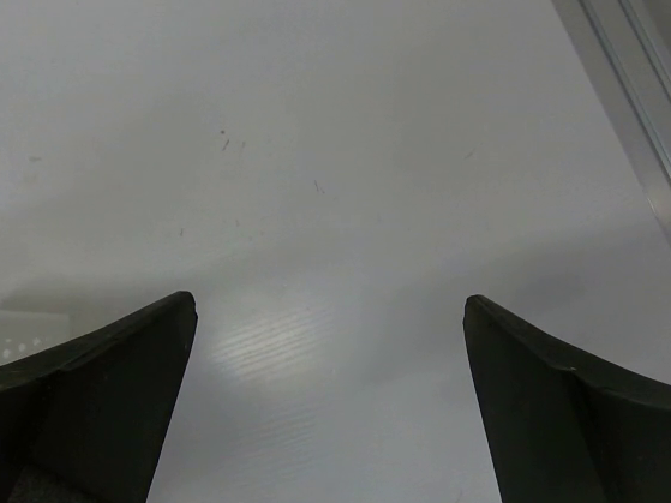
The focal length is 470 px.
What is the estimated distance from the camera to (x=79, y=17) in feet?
1.385

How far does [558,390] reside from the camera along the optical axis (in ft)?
0.269

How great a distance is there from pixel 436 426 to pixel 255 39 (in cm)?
34.6

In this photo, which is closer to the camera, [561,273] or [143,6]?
[561,273]

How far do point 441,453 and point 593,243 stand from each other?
7.57 inches

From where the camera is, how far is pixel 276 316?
367 mm

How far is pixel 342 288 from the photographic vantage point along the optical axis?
0.364 metres

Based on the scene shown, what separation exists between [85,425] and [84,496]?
1.3 centimetres

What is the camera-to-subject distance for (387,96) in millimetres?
380

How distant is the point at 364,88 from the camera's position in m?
0.383

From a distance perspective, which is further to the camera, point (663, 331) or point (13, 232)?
point (13, 232)

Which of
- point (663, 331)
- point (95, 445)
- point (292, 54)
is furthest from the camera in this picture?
point (292, 54)

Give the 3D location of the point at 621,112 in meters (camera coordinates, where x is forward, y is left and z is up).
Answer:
(0.357, -0.223, 0.109)

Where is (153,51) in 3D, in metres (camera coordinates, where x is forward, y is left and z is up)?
(0.410, 0.160, 0.175)

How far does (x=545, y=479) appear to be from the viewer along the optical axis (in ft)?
0.288

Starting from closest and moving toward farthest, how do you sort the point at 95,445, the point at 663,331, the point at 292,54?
the point at 95,445, the point at 663,331, the point at 292,54

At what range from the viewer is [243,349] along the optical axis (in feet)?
1.203

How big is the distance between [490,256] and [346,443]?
17.6 centimetres

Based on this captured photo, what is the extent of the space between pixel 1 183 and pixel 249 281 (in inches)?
9.41

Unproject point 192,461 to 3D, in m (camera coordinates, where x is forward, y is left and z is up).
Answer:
(0.360, 0.108, -0.159)

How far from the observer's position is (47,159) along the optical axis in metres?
0.407

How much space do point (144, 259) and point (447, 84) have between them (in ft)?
0.930

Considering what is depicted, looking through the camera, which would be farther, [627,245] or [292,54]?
[292,54]
